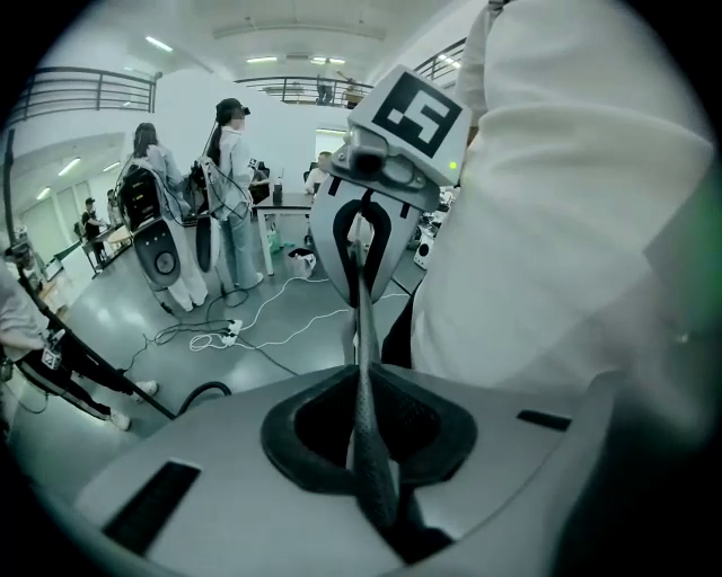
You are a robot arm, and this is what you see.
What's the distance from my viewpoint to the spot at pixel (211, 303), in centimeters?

149.0 centimeters

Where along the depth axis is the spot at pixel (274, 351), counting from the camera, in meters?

1.249 meters

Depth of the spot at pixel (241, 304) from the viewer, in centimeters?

155.9 centimeters

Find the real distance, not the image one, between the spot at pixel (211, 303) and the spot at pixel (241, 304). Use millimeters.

384 millimeters

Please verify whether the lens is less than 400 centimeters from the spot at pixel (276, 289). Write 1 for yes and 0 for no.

1

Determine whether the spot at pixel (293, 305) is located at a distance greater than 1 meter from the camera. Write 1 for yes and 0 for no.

1

